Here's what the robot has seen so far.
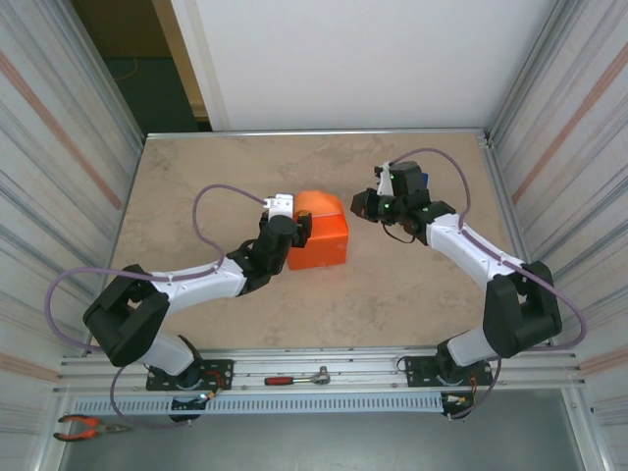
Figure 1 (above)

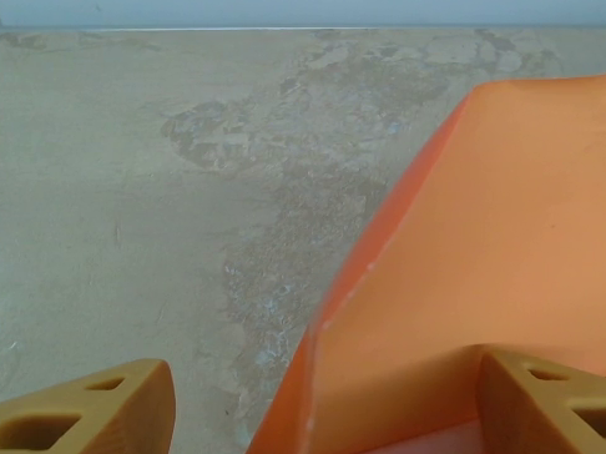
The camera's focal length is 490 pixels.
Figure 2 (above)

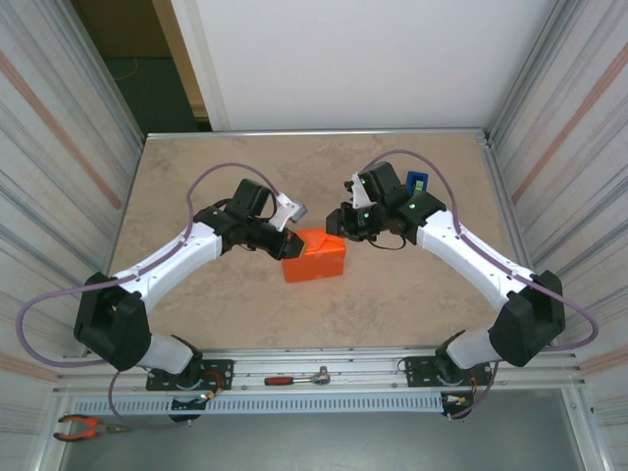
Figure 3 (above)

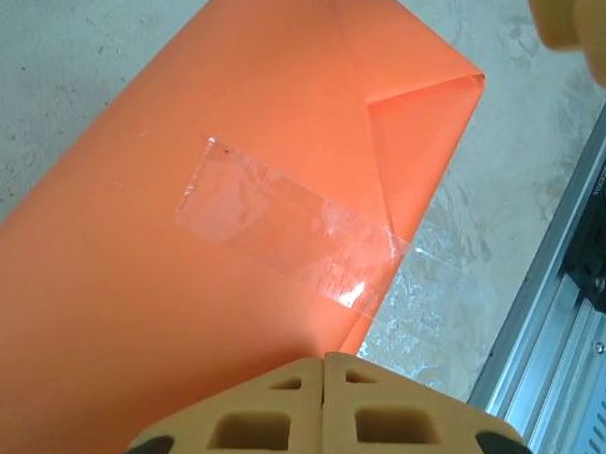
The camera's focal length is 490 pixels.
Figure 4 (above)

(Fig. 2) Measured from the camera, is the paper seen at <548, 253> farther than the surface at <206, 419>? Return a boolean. false
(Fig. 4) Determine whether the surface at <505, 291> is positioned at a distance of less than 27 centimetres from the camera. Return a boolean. false
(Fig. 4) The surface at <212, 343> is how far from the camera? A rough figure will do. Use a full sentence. The camera sees the surface at <212, 343> at a depth of 9 centimetres.
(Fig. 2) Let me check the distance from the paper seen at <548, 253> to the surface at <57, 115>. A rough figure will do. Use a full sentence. The Euclidean distance from the paper seen at <548, 253> to the surface at <57, 115> measures 37 centimetres.
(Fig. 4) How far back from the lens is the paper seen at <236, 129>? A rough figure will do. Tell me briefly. The depth at the paper seen at <236, 129> is 9 centimetres.
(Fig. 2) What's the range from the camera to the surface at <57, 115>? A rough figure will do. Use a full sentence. By my estimate, the surface at <57, 115> is 37 centimetres from the camera.
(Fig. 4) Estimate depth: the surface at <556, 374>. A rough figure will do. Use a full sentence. In camera coordinates, the surface at <556, 374> has a depth of 36 centimetres.
